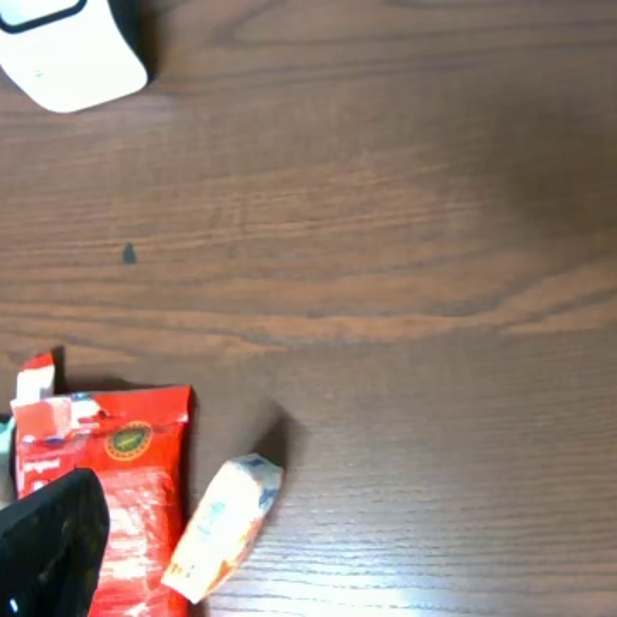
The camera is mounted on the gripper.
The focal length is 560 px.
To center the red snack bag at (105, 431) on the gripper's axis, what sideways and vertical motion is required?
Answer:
left: 6.8 in and down: 5.8 in
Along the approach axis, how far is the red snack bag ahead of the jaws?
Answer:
8.5 in
